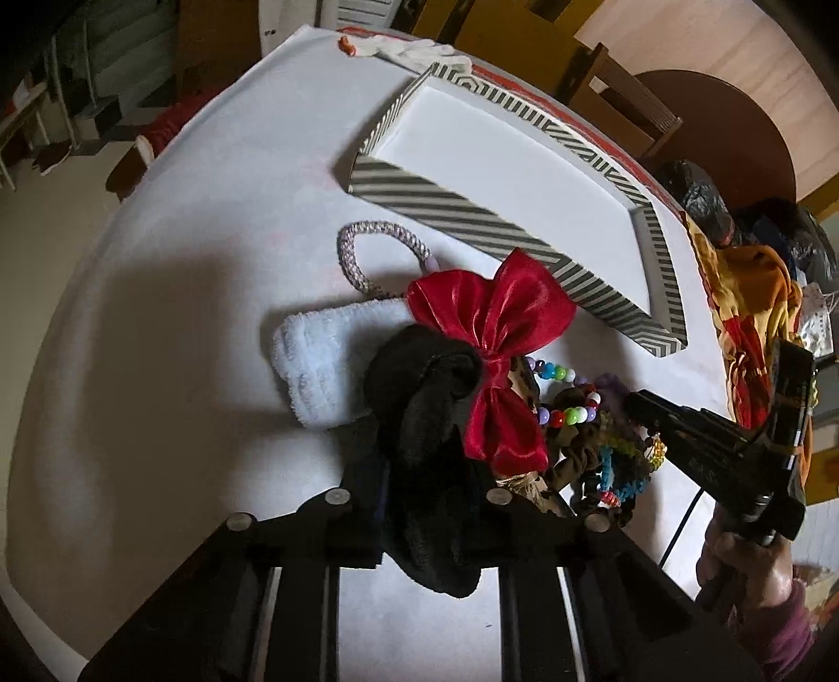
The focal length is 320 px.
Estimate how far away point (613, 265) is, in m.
0.28
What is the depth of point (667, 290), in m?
0.28
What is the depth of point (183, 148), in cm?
15.8
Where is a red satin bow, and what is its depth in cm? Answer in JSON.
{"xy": [508, 316], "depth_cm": 14.8}
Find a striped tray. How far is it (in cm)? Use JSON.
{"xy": [377, 181], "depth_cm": 17.6}
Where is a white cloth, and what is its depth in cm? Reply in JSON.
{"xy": [324, 351], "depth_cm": 12.3}
